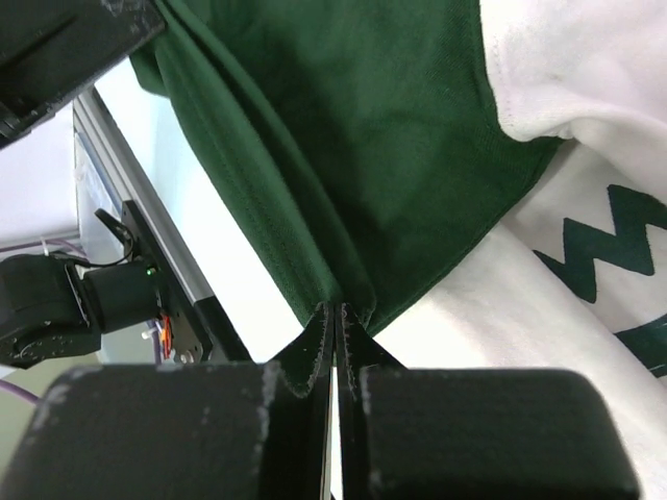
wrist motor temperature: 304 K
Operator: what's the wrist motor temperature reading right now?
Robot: 304 K
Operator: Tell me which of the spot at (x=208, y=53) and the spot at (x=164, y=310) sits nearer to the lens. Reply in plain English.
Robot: Looking at the spot at (x=208, y=53) and the spot at (x=164, y=310), what sits nearer the lens is the spot at (x=208, y=53).
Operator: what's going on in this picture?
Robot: a black gripper is at the edge of a dark green cloth on a white surface, with white fabric that has a green zigzag pattern next to it and another black robot part off to the left.
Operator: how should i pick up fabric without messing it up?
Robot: pinch an edge and lift gently
